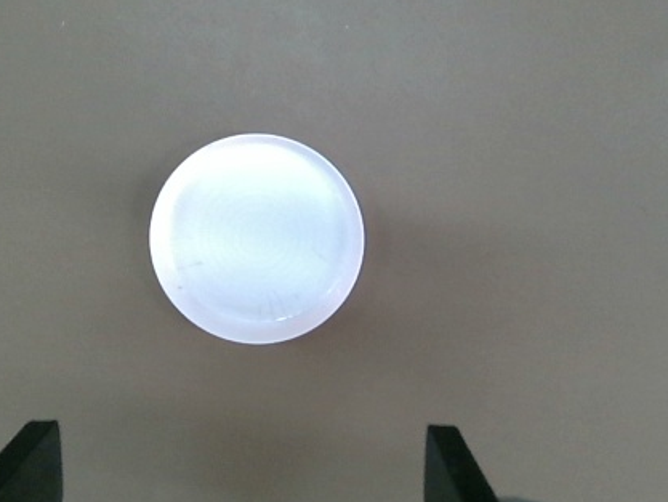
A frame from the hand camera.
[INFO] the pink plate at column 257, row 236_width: 18.5 centimetres
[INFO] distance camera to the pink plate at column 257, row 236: 54.6 centimetres
